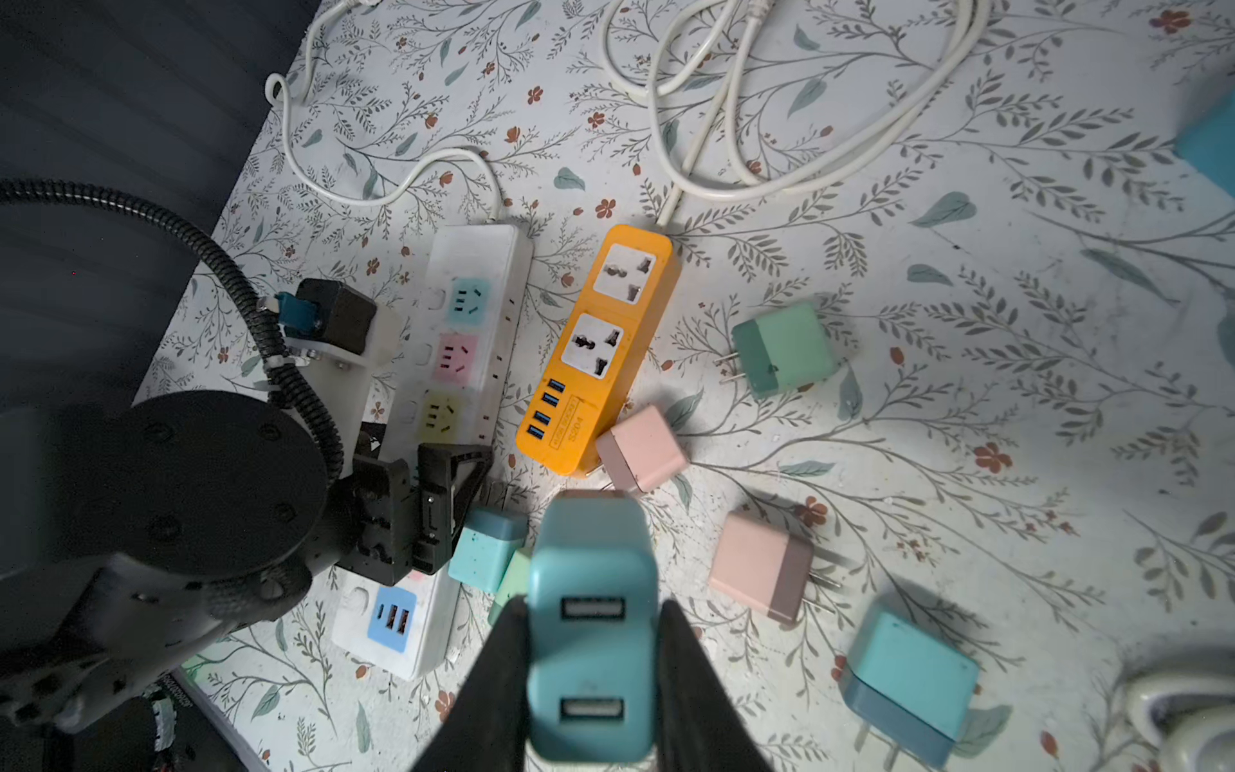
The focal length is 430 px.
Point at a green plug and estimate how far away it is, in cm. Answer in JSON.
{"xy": [781, 347], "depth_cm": 24.6}
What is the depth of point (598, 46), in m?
0.377
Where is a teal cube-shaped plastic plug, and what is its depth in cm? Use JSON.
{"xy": [592, 601], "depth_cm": 8.4}
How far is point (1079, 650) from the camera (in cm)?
19.7
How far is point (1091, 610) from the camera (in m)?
0.198
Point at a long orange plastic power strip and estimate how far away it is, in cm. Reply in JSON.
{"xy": [600, 347], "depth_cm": 28.1}
